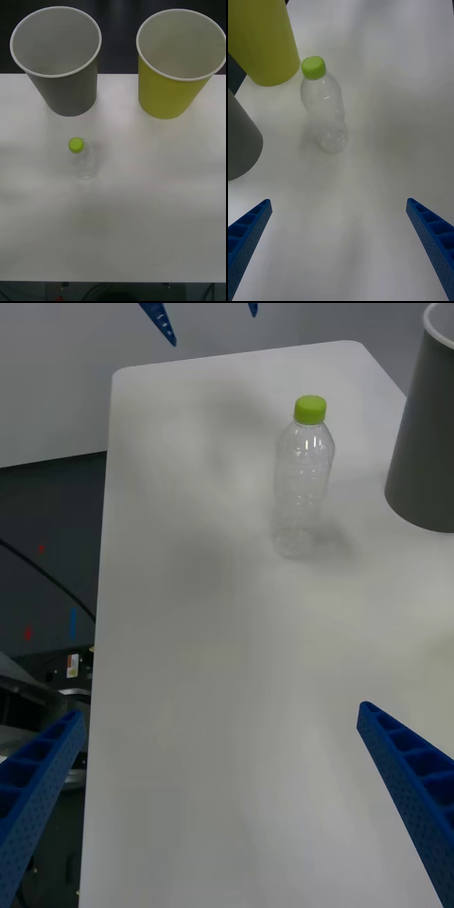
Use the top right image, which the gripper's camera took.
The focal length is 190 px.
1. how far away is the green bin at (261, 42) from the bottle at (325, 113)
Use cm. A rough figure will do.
27 cm
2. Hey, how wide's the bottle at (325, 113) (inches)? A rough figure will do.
2 in
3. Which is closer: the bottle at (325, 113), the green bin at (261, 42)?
the bottle
